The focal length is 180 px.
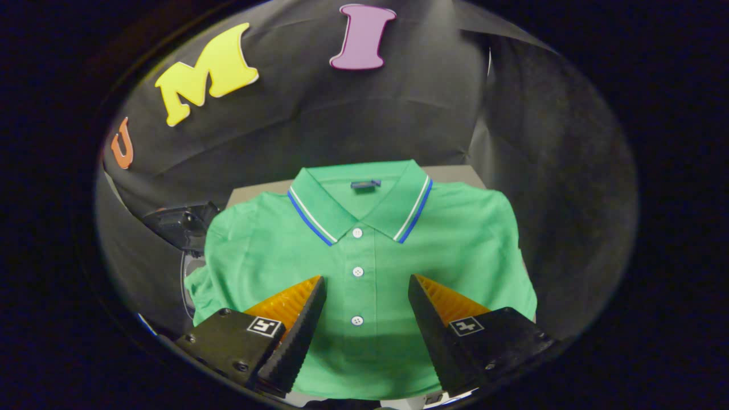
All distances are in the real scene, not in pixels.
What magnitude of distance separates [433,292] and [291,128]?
571 millimetres

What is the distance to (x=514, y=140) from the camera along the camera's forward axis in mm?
348

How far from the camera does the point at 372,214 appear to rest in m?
0.165

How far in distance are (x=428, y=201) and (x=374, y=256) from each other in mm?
81

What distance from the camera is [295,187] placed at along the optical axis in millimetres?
186

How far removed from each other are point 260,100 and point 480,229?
57.7 centimetres

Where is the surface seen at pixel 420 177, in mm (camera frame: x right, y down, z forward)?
(53, -35, 186)

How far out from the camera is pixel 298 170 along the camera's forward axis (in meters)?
0.633

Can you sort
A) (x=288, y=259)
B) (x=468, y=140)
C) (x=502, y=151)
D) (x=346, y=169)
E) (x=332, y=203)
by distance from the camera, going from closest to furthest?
(x=288, y=259), (x=332, y=203), (x=346, y=169), (x=502, y=151), (x=468, y=140)

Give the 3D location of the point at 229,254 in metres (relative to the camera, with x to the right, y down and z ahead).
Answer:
(-0.148, 0.058, 0.144)

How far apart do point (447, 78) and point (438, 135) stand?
22.6cm

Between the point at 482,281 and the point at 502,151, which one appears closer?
the point at 482,281

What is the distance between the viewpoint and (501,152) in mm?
421

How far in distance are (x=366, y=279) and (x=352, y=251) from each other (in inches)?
1.16

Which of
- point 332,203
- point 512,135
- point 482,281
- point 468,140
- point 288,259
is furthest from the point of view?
point 468,140

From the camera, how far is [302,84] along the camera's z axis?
35.4 centimetres

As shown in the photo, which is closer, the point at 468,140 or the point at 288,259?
the point at 288,259

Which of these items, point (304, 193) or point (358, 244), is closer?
point (358, 244)

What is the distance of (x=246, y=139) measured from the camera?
0.441m

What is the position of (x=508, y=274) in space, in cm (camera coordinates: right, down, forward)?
(12.3, 7.0, 11.6)

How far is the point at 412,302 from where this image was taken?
0.372ft

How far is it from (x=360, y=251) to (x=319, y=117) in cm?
49.1

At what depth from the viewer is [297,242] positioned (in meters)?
0.156
